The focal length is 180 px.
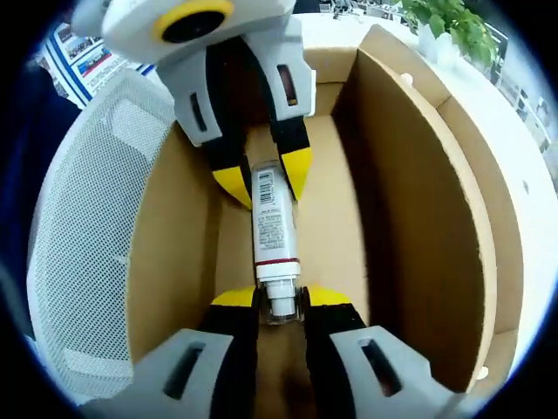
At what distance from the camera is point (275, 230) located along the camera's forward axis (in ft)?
0.411

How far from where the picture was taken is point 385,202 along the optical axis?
0.132m

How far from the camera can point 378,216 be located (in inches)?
5.37

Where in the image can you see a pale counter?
(523, 183)

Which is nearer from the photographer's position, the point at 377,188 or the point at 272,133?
the point at 272,133

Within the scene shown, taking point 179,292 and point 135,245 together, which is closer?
point 135,245

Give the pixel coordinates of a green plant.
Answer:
(445, 22)

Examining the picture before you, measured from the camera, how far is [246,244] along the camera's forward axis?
15.2 centimetres

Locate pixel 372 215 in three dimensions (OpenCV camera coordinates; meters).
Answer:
(0.077, 0.007, 0.138)

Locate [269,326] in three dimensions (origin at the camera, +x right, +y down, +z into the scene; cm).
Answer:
(-0.8, 9.2, 12.0)

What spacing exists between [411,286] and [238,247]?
13.7 centimetres

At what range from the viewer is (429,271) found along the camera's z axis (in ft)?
0.232

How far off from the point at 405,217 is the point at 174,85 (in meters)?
0.167

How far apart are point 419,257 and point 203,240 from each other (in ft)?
0.520

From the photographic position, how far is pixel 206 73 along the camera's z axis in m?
0.077

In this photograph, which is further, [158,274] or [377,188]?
[377,188]

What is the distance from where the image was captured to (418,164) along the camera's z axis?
0.081 meters

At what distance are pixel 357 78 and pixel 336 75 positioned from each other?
0.074 feet

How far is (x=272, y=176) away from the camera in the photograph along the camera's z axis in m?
0.144

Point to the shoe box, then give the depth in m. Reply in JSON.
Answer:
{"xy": [410, 201], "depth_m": 0.094}
